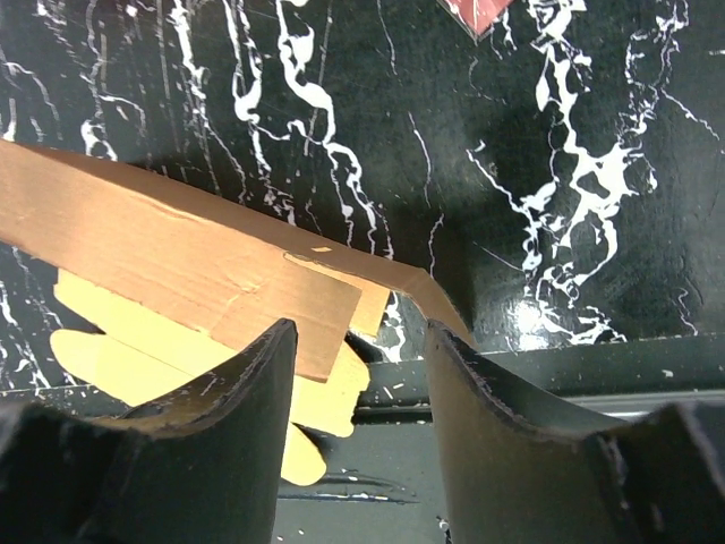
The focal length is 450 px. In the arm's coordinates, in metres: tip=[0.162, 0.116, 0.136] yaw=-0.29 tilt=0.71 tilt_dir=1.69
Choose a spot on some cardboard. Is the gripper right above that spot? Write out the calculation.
Cardboard: pixel (187, 254)
Going straight down, the gripper lands at: (405, 290)
Gap right in the picture ~ -0.096 m
Gap up in the picture ~ 0.016 m
Picture right, in the arm's axes = (cos(yaw), sin(yaw)) = (cos(-0.29), sin(-0.29)) = (0.958, -0.286)
Picture up, in the arm's axes = (-sin(yaw), cos(yaw)) = (0.286, 0.958)
Move = gap right * picture right + gap up * picture up = -0.096 * (0.958, -0.286) + 0.016 * (0.286, 0.958) = (-0.087, 0.043) m
New position = tip + move = (0.162, 0.116) + (-0.087, 0.043) = (0.075, 0.159) m
Length of the move = sqrt((-0.087)**2 + 0.043**2) = 0.097 m
Lined up (within 0.02 m)? 0.097 >= 0.02, so no
